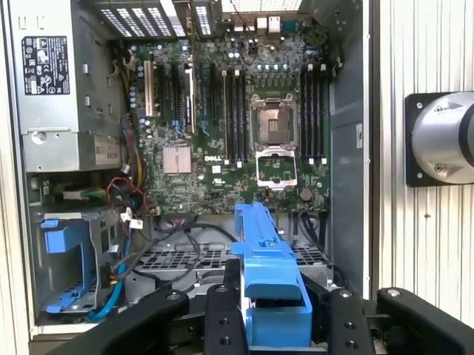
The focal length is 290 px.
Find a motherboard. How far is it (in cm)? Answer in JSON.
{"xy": [229, 109], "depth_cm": 47.9}
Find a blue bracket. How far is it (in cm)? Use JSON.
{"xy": [272, 276], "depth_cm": 11.1}
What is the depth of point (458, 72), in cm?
50.4
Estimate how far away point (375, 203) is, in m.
0.342
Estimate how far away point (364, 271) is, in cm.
34.8
